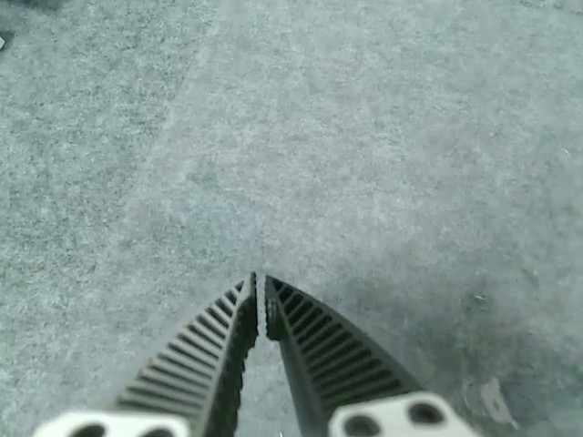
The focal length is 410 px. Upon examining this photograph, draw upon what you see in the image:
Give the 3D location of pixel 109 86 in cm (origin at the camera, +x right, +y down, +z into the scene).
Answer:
(-12.2, -9.1, 28.1)

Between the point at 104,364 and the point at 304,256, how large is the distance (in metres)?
0.12

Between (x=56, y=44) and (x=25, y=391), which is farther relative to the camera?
(x=56, y=44)

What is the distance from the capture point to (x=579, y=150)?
24.3 centimetres

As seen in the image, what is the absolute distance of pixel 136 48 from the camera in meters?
0.29

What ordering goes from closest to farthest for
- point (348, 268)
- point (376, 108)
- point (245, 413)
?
point (245, 413) < point (348, 268) < point (376, 108)

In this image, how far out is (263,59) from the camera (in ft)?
0.92

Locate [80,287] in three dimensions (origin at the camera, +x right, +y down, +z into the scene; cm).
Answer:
(-11.6, 3.8, 22.9)

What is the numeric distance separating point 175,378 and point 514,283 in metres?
0.19

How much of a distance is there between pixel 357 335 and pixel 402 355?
119 millimetres

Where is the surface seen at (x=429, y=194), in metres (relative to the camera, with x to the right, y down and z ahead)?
(0.081, -0.014, 0.237)

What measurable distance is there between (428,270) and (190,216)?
0.14 metres

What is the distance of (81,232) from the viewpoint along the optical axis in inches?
9.50

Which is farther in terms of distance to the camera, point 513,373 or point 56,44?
point 56,44

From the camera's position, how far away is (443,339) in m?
0.21

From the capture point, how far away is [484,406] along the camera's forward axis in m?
0.20

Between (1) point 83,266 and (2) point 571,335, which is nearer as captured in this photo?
(2) point 571,335

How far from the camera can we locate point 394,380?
0.09m

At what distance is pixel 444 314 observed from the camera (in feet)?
0.70

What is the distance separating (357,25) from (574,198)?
17.7cm

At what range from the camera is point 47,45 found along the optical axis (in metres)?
0.30

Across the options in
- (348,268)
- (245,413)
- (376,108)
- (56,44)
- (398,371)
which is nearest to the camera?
(398,371)

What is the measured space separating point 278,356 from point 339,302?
0.137ft
